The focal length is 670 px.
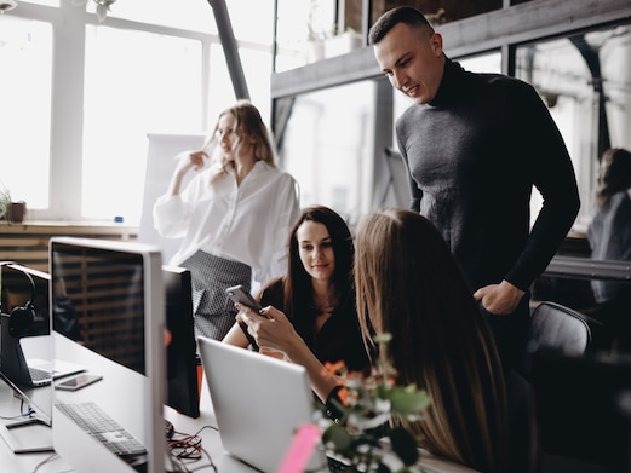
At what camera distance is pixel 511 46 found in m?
3.00

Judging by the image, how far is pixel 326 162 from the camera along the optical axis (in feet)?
14.3

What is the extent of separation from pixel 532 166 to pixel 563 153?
91 mm

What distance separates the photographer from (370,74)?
147 inches

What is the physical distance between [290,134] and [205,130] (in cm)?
95

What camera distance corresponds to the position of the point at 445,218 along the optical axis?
6.69 feet

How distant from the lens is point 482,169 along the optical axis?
194 centimetres

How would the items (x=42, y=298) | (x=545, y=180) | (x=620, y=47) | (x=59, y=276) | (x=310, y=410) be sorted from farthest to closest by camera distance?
(x=620, y=47) > (x=545, y=180) > (x=42, y=298) > (x=59, y=276) > (x=310, y=410)

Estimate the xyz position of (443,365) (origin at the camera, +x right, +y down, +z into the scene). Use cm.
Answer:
(23, 23, 119)

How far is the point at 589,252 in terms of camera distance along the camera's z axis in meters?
2.75

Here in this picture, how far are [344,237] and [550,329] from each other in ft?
2.35

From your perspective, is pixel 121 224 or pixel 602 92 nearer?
pixel 602 92

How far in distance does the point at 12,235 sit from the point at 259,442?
334cm

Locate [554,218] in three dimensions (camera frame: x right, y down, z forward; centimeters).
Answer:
(65, -5, 184)

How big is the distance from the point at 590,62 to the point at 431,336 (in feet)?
6.59

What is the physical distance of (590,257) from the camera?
9.01ft

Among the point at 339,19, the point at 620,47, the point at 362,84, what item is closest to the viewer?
the point at 620,47

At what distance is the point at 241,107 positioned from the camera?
289 centimetres

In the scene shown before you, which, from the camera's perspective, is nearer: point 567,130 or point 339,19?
point 567,130

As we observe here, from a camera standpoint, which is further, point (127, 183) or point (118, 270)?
point (127, 183)

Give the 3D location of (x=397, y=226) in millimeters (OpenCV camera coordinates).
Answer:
(156, -18, 1272)

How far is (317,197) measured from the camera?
440cm

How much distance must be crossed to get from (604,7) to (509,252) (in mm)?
1243
